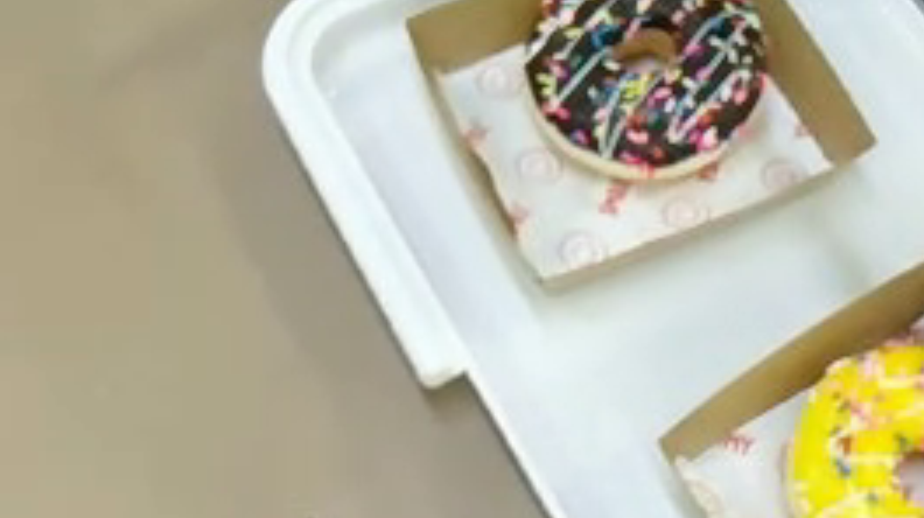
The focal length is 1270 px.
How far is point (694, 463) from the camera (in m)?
0.432
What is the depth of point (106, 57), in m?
0.509
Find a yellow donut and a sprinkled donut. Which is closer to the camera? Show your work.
Yellow donut: pixel (901, 404), depth ≈ 41.7 cm
Sprinkled donut: pixel (642, 57), depth ≈ 47.9 cm
Compare the depths: 41.7 < 47.9
Closer: yellow donut
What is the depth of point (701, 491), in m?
0.423
